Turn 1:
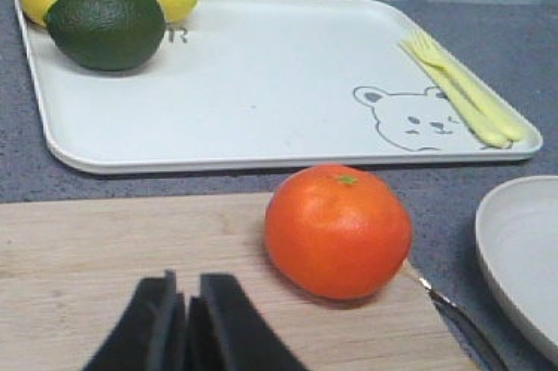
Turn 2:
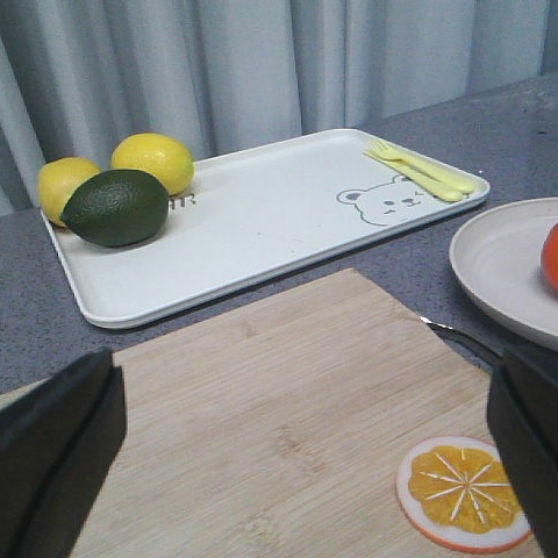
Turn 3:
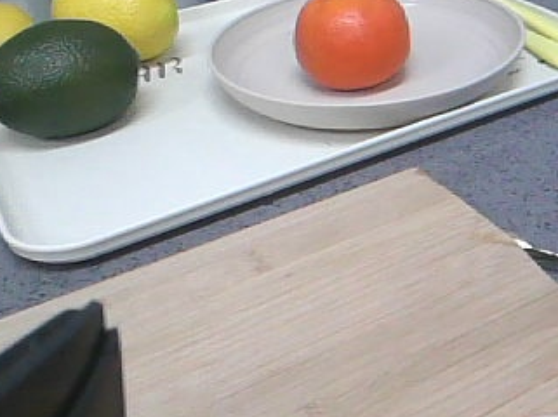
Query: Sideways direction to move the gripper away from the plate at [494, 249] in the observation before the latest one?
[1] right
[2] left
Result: 2
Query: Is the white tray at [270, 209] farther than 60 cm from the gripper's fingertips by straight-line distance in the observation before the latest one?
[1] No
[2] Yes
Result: 1
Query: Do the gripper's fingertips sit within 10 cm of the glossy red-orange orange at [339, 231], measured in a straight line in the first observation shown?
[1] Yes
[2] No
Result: 2
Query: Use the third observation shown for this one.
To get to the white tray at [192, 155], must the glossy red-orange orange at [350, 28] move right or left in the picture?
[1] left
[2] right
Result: 1
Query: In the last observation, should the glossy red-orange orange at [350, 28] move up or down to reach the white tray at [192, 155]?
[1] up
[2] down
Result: 2
